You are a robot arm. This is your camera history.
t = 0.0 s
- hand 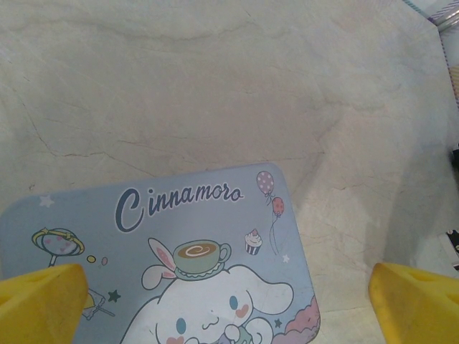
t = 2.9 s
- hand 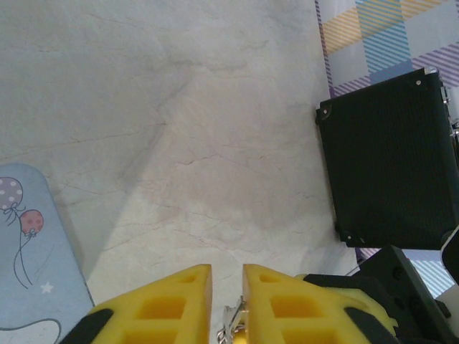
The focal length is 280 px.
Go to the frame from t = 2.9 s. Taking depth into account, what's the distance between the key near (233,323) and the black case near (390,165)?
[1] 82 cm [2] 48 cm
[2]

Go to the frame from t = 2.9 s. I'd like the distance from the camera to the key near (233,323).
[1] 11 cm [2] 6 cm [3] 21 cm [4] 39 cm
[1]

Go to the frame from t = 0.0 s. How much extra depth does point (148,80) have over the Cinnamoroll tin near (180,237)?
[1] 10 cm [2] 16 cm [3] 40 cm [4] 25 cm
[1]

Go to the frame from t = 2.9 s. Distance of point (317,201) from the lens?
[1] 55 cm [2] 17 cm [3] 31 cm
[1]

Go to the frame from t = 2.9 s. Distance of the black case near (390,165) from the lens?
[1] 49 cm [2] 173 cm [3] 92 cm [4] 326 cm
[1]

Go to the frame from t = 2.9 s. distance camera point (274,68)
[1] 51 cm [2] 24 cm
[1]

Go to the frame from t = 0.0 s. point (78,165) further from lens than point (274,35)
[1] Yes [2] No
[2]

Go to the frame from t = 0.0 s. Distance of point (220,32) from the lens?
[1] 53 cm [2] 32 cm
[2]

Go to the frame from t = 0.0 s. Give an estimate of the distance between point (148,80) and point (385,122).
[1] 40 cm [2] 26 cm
[1]

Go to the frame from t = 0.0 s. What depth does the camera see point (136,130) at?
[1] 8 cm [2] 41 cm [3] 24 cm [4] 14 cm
[3]

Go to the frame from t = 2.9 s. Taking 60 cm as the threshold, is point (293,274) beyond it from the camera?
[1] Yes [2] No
[2]

